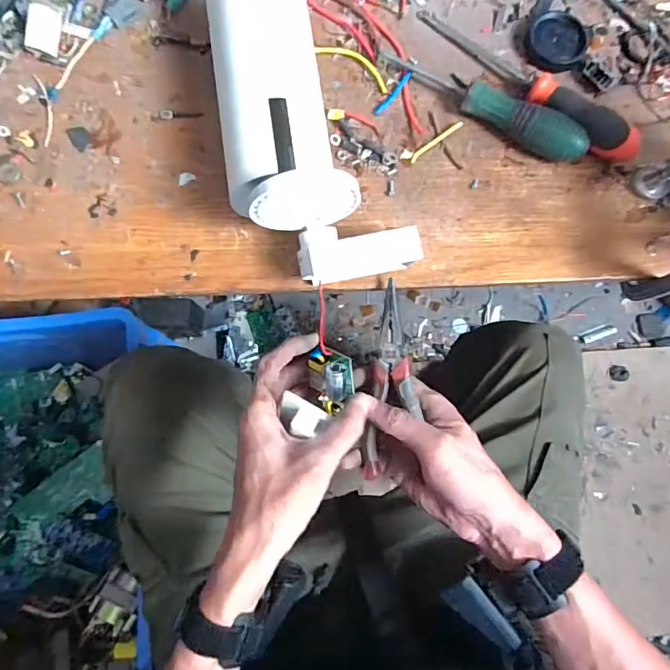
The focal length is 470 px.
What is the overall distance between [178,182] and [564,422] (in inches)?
18.28

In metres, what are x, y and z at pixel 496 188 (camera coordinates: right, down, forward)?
(0.141, -0.127, 0.405)

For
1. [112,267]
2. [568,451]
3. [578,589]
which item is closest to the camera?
[578,589]

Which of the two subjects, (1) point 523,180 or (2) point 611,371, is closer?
(1) point 523,180

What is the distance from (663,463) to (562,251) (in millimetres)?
935

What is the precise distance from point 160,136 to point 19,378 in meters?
0.79

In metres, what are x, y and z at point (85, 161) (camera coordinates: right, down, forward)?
(-0.208, -0.144, 0.392)

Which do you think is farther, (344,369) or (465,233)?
(465,233)

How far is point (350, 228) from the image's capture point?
39.2cm

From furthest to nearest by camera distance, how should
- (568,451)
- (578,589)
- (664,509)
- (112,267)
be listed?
(664,509)
(568,451)
(112,267)
(578,589)

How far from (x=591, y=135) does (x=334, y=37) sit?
0.24m

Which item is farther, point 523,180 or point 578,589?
point 523,180

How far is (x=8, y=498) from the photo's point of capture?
2.780ft

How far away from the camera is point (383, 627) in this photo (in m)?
0.43

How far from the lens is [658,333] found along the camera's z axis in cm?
115.9

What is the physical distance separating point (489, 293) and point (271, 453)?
0.97 m

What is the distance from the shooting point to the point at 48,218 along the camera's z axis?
0.38 m

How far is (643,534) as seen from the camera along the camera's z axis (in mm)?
1014

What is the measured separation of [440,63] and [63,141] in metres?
0.34

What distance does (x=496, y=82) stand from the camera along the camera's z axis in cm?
42.1

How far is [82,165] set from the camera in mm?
391

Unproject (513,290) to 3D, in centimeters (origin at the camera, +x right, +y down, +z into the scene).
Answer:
(43.9, -11.0, 115.0)

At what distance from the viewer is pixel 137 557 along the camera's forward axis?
1.561ft
